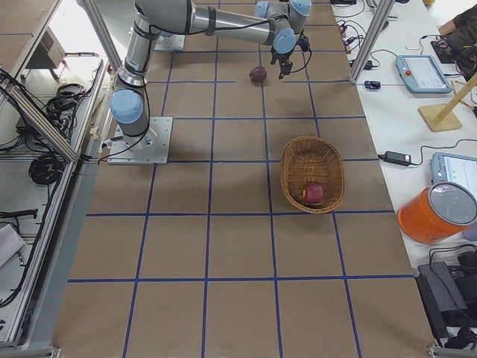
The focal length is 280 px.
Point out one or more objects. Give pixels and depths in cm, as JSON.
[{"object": "red apple with yellow spot", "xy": [312, 194], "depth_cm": 100.8}, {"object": "wooden stand", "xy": [438, 117], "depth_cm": 137.1}, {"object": "aluminium frame post", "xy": [382, 14], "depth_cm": 110.0}, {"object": "small blue device", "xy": [368, 84], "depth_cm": 148.7}, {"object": "orange bucket with grey lid", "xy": [438, 212], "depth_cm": 91.7}, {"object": "aluminium frame rail", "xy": [25, 107], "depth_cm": 153.0}]
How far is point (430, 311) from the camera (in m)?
0.889
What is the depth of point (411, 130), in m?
1.352
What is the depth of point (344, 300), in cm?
90.8
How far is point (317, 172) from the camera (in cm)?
112.9
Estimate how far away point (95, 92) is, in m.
2.297
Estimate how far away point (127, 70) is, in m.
1.047
